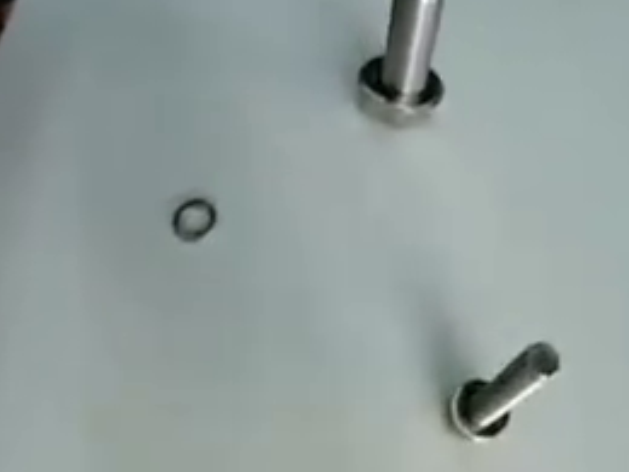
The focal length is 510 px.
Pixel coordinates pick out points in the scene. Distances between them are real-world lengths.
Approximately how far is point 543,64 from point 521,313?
6.17 inches

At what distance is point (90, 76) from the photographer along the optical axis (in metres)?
0.25

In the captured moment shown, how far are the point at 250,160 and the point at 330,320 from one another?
78 millimetres

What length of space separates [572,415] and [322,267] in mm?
103

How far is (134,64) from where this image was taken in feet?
0.82

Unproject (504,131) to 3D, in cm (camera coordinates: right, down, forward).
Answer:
(8.6, -5.1, 22.3)

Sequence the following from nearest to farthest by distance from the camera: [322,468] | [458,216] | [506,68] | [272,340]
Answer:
[322,468] → [272,340] → [458,216] → [506,68]

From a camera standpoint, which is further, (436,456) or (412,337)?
(412,337)

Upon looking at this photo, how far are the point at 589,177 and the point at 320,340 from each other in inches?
5.69

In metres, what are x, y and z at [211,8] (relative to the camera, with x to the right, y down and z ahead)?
(-0.059, -0.135, 0.276)

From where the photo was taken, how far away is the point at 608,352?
0.17 meters

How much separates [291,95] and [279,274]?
9.3cm

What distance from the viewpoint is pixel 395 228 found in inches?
7.58

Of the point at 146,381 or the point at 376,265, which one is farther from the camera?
the point at 376,265

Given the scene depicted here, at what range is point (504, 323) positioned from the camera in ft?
0.56

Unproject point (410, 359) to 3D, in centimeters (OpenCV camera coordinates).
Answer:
(3.2, 4.1, 16.5)

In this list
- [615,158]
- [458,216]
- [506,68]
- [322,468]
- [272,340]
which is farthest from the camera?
[506,68]

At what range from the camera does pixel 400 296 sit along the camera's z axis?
177 millimetres

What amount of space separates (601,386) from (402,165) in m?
0.12

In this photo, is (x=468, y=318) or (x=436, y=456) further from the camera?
(x=468, y=318)

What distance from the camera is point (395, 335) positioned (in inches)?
6.68

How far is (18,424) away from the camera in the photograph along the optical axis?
152mm

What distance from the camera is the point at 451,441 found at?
0.492 feet
